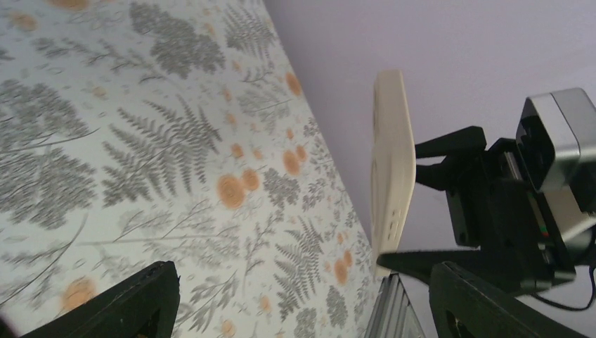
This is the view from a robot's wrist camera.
Measured from the camera, the spot at (463, 216) is 237 millimetres away.
Along the camera's viewing axis, the spot at (87, 140) is 238 millimetres out.
As the crow flies, the spot at (25, 189) to the spot at (581, 124) is 321 millimetres.
